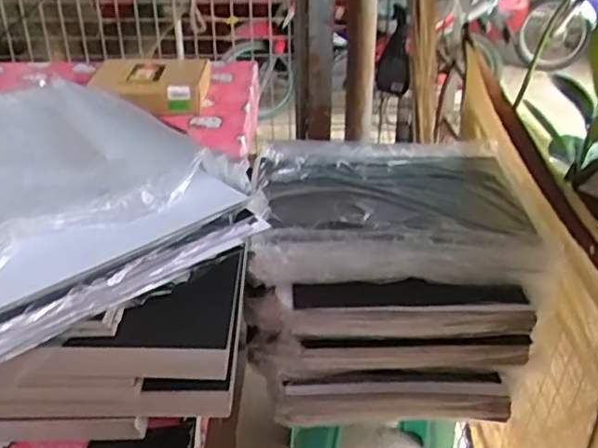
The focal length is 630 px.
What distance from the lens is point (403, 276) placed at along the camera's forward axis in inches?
42.56

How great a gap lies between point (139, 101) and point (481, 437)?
122.4 cm

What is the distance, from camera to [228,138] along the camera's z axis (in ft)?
4.712

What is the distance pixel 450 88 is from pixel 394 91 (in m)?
0.238

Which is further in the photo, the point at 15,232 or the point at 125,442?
the point at 125,442

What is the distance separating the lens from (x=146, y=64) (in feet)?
5.394

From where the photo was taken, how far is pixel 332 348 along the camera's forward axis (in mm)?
1066

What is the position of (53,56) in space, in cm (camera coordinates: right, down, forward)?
(-78.7, -53.7, 201.6)

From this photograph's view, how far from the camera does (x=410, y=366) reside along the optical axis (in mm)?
1102

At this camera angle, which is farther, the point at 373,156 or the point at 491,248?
the point at 373,156

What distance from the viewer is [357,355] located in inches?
42.31

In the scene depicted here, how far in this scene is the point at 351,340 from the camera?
1055 millimetres

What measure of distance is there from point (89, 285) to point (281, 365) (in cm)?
56.9

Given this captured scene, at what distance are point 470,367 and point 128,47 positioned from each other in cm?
145.9

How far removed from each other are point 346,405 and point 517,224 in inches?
18.28

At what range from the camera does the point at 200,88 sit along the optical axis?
1679 millimetres

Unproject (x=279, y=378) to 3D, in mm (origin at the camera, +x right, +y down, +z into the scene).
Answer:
(-33, 271, 1107)

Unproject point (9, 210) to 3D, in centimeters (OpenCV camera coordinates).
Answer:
(-30.3, -1.5, 65.9)

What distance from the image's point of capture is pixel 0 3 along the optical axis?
1908mm

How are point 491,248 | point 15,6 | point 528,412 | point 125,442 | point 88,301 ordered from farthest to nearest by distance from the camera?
point 15,6 > point 528,412 > point 491,248 > point 125,442 > point 88,301

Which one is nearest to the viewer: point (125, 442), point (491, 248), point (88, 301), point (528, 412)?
point (88, 301)

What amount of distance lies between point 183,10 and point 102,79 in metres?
0.483

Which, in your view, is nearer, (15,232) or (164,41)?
(15,232)
